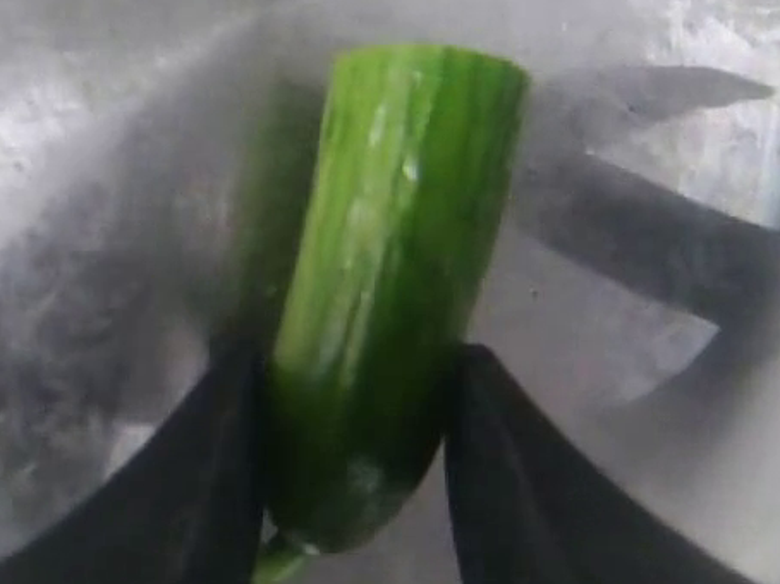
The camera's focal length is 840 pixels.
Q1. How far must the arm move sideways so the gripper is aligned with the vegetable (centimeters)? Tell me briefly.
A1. My estimate is 0.4 cm to the right.

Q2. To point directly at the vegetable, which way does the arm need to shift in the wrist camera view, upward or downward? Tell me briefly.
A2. Head up to aim at the vegetable.

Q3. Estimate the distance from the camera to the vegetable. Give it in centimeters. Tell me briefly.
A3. Maybe 9.9 cm.

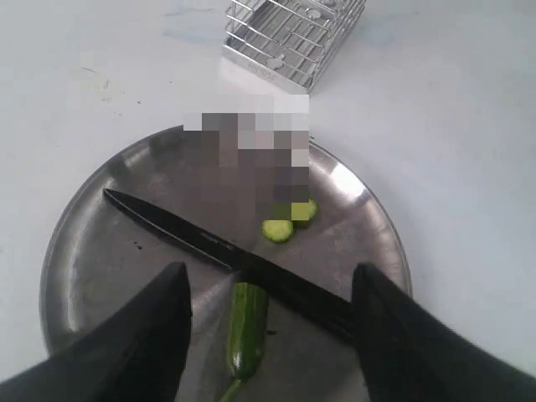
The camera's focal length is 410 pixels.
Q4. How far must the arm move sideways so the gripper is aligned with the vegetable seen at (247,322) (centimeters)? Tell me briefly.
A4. My estimate is 1.4 cm to the left.

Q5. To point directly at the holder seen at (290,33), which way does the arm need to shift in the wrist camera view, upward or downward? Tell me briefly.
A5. Head up to aim at the holder seen at (290,33).

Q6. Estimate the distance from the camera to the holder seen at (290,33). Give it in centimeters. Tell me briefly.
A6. Maybe 48.1 cm.

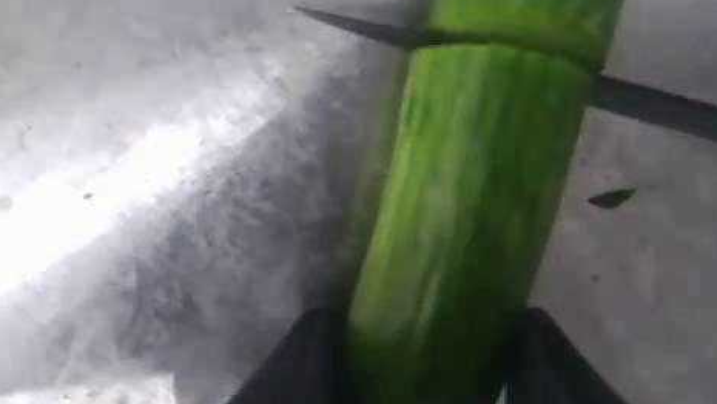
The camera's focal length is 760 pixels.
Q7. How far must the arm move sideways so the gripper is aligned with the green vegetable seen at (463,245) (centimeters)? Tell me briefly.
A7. My estimate is 0.5 cm to the right.

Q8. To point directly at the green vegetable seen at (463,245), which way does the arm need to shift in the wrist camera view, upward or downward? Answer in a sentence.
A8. Head up to aim at the green vegetable seen at (463,245).

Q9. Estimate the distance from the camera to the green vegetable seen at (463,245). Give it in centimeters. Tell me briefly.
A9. Maybe 9.9 cm.

